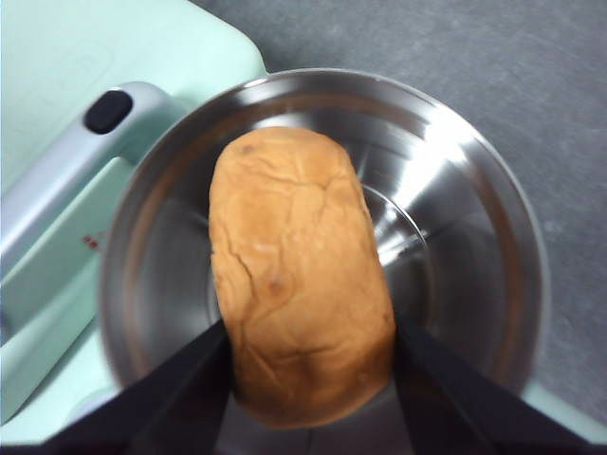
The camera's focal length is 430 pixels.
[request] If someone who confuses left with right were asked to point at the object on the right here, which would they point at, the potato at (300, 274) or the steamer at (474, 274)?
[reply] the potato
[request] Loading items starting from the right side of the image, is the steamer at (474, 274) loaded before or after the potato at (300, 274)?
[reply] before
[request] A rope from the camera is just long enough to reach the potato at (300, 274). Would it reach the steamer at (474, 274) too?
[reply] no
